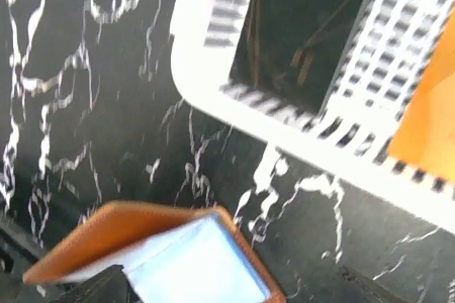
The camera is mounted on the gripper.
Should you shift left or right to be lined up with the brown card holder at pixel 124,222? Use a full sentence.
To center on the brown card holder at pixel 124,222, the arm must translate left.
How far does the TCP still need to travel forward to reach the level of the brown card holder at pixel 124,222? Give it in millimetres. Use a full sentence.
Ignoring sideways offset, the brown card holder at pixel 124,222 is ahead of the fingertips along the gripper's pointing direction by 68 millimetres.
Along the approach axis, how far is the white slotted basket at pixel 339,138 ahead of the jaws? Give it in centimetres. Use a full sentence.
In the gripper's forward direction, the gap from the tips to the white slotted basket at pixel 339,138 measures 8.7 centimetres.
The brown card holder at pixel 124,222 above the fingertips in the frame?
Yes.
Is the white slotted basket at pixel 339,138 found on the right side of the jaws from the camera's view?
Yes.
